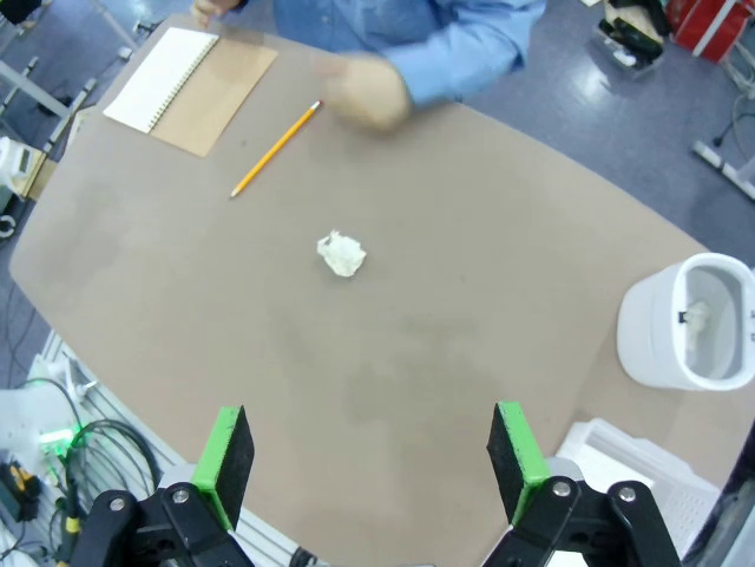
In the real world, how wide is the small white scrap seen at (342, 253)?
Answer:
2.1 inches
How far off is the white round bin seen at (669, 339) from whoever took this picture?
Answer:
13.2 inches
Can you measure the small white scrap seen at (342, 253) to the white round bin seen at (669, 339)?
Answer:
14.4 inches
